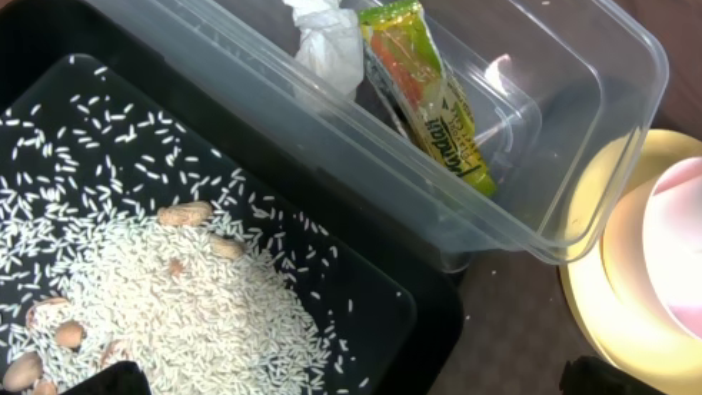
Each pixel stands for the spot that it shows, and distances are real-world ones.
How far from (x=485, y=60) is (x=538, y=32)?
0.170ft

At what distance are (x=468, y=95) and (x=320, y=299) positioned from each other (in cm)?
16.6

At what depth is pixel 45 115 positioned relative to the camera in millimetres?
243

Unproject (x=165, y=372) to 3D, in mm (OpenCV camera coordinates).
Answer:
(-95, 89, 232)

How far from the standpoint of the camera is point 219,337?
0.795ft

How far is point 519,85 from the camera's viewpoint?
31.4cm

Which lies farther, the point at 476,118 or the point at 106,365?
the point at 476,118

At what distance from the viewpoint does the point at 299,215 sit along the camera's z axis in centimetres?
26.9

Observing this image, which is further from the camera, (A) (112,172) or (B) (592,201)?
(A) (112,172)

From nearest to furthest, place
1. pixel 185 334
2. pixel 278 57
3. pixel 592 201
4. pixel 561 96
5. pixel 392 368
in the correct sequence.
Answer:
pixel 278 57 < pixel 592 201 < pixel 185 334 < pixel 392 368 < pixel 561 96

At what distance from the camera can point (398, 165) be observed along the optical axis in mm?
195

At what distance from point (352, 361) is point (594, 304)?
0.165 m

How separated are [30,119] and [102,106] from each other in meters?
0.035

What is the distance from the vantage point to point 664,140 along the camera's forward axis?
1.147 feet

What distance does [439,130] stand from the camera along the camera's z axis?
283mm

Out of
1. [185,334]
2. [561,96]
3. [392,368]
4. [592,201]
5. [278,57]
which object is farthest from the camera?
[561,96]

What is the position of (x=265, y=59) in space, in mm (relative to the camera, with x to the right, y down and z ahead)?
(-33, -53, 182)

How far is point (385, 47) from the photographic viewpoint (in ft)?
0.916

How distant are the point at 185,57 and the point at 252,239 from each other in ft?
0.326

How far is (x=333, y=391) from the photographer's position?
0.830 feet

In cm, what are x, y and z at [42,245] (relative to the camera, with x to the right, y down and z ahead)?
(-15.5, 2.4, 22.9)

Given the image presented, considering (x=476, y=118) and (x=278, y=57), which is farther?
(x=476, y=118)

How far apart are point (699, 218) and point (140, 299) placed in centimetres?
32.6
